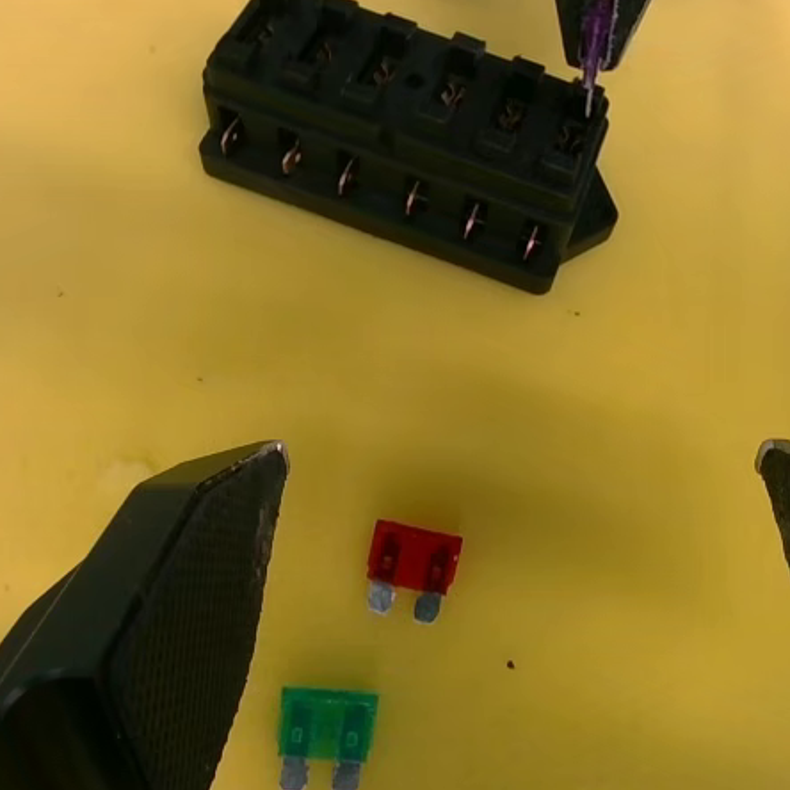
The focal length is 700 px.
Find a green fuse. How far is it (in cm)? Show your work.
Location: (330, 725)
Edges: (278, 739), (372, 745)
Apparent span = √((372 − 278)² + (745 − 739)²) = 94 px
True span ≈ 1.7 cm
Distance = focal length × true span ÷ apparent span = 700 × 1.7 ÷ 94 = 12.7 cm
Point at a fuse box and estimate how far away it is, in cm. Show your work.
Location: (408, 134)
Edges: (203, 81), (609, 191)
Apparent span = √((609 − 203)² + (191 − 81)²) = 421 px
True span ≈ 10.0 cm
Distance = focal length × true span ÷ apparent span = 700 × 10.0 ÷ 421 = 16.6 cm
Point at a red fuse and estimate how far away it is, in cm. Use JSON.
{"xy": [415, 557], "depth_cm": 14.0}
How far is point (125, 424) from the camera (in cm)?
14.8
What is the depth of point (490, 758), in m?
0.131
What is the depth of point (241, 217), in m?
0.173
